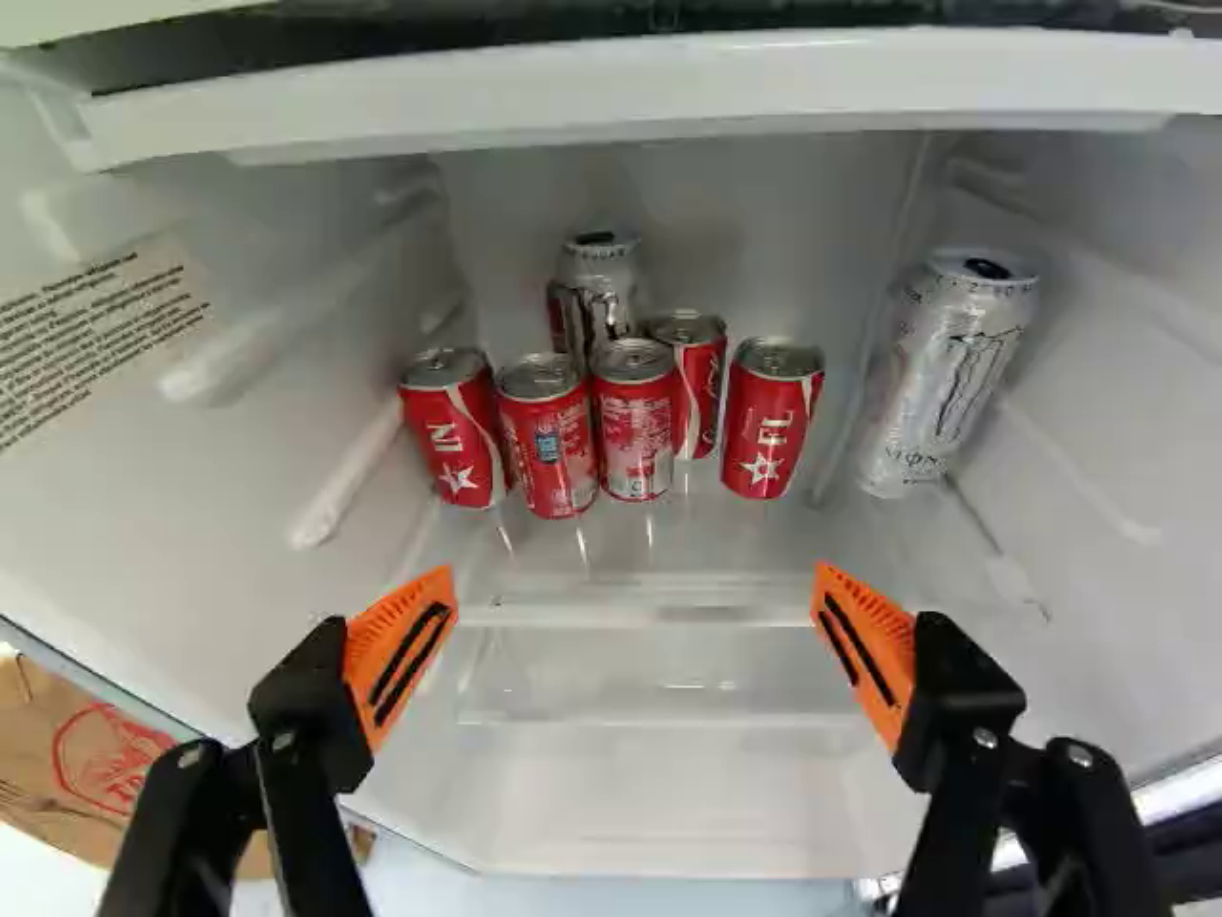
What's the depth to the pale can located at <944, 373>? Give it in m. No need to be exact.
I'd say 0.25 metres.
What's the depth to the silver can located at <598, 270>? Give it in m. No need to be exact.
I'd say 0.29 metres.
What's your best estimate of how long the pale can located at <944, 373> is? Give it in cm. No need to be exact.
Maybe 15 centimetres.
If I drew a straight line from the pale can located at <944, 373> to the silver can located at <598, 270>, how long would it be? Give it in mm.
About 212 millimetres apart.
